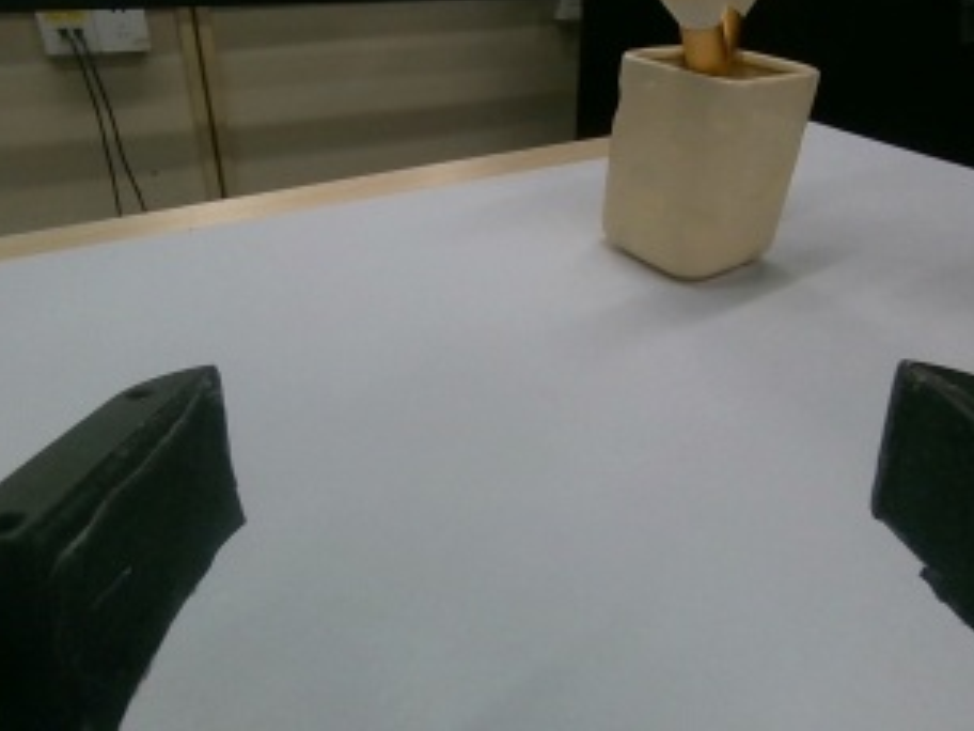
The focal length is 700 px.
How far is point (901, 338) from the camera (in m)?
0.344
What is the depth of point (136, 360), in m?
0.301
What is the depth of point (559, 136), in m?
1.973
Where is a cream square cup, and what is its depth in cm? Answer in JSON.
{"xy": [706, 158], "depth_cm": 34.2}
